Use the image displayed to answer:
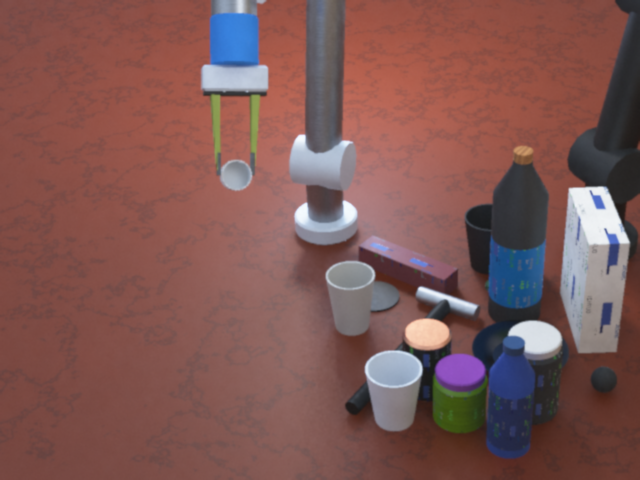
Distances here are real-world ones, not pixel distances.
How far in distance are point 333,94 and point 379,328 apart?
426 millimetres

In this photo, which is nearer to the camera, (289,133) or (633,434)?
(633,434)

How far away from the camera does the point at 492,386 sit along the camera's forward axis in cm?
157.3

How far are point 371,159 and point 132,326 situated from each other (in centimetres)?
69.6

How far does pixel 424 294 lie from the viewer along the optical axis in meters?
1.927

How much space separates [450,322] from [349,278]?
18.6 centimetres

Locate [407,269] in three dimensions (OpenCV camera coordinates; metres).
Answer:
(0.154, 0.052, 1.978)

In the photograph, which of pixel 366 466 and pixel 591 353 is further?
pixel 591 353

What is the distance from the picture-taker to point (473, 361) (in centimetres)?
166.0

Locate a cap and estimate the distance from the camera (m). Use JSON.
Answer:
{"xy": [235, 175], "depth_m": 1.723}

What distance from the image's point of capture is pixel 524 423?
1592 millimetres

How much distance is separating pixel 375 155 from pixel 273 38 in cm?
69.0

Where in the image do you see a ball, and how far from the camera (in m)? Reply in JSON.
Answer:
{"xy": [603, 379], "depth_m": 1.708}

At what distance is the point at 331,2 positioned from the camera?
192.6cm

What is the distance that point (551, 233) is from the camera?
210.8 cm

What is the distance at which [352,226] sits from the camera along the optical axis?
2116mm

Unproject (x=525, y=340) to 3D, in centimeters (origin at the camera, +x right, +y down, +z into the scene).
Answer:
(29.6, 14.5, 162.5)

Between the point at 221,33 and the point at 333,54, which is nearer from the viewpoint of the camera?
the point at 221,33

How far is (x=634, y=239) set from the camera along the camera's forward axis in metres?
2.016
